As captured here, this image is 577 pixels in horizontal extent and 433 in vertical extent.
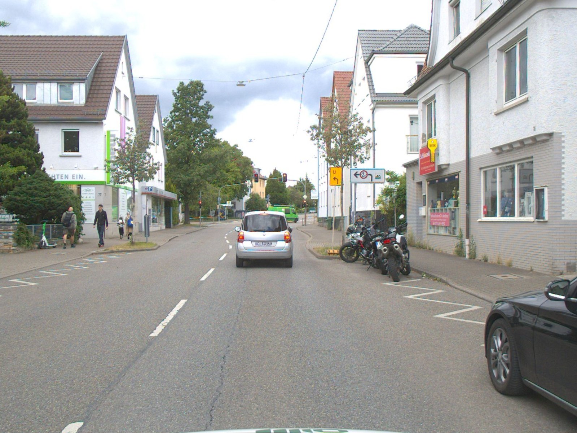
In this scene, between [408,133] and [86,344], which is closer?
[86,344]

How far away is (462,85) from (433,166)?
3.17 metres

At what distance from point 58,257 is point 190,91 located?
190 feet

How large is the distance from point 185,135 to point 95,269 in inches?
2410

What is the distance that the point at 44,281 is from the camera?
14.0 metres

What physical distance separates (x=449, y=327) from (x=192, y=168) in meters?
66.5

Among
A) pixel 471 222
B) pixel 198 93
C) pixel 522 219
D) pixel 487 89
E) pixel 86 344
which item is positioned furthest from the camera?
pixel 198 93

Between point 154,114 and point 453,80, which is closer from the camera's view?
point 453,80

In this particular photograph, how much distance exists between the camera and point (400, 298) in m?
11.0

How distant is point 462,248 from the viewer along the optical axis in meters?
19.2

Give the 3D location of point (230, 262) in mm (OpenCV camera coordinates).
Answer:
(-1810, 1393, 18314)

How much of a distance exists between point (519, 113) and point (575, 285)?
11.4 m

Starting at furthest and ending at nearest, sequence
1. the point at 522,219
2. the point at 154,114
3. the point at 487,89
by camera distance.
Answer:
the point at 154,114 > the point at 487,89 > the point at 522,219

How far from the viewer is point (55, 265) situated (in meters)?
18.4

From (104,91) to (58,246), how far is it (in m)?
13.1

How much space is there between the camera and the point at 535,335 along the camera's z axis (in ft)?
15.3

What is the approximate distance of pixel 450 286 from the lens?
42.7 ft

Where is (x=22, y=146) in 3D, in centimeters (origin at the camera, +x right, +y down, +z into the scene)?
(-1299, -326, 2803)

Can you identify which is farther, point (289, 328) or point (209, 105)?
point (209, 105)

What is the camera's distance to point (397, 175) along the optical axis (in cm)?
3307

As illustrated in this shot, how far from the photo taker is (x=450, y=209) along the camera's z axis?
2084 cm

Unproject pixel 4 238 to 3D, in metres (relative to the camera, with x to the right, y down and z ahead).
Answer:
(-10.58, 0.79, 21.42)

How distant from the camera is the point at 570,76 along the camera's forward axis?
43.7 ft
